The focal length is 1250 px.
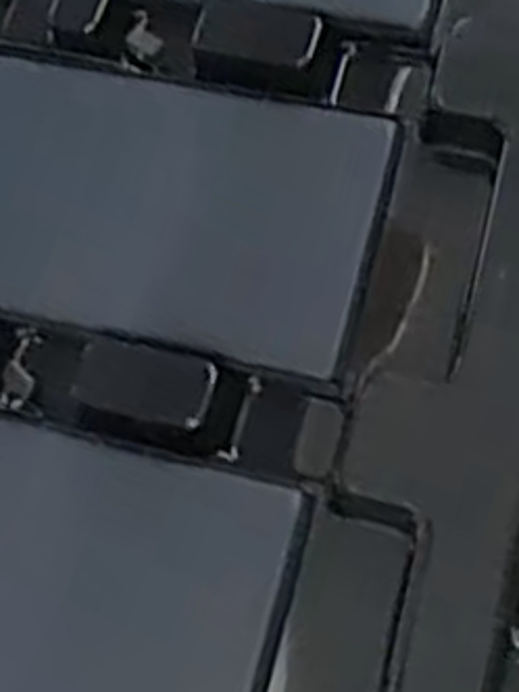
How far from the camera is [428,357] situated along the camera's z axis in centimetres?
18.3

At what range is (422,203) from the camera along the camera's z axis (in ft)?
0.63

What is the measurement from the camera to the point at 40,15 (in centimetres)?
20.9

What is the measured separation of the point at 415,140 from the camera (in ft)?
0.63

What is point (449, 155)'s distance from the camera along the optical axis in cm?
19.2

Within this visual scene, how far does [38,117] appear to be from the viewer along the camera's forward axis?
204 millimetres

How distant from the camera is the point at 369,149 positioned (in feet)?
0.63

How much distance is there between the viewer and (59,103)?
0.20 meters

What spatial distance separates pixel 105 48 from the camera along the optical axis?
205mm

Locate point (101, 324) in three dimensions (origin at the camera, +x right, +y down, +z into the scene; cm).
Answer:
(-2.4, -0.4, 18.9)
